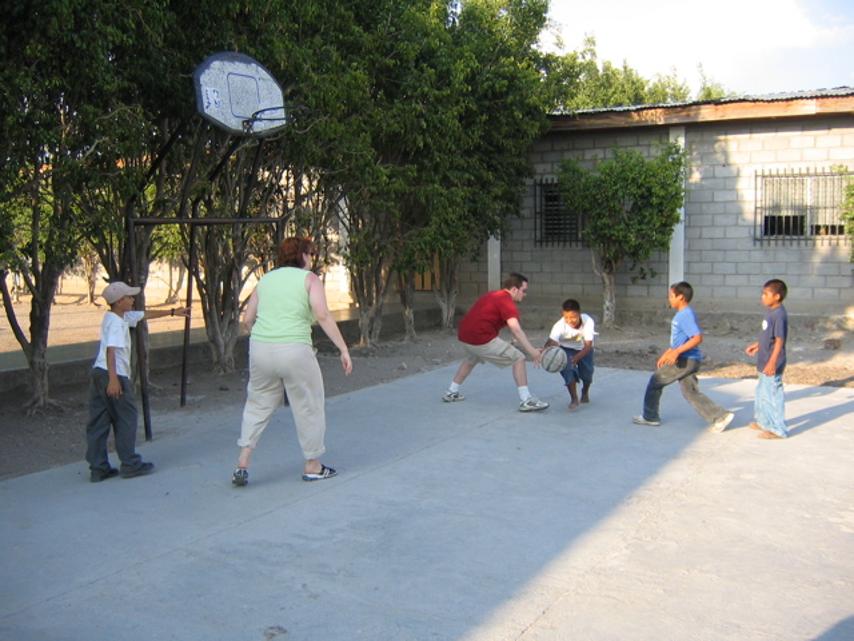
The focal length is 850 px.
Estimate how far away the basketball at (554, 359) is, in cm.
798.0
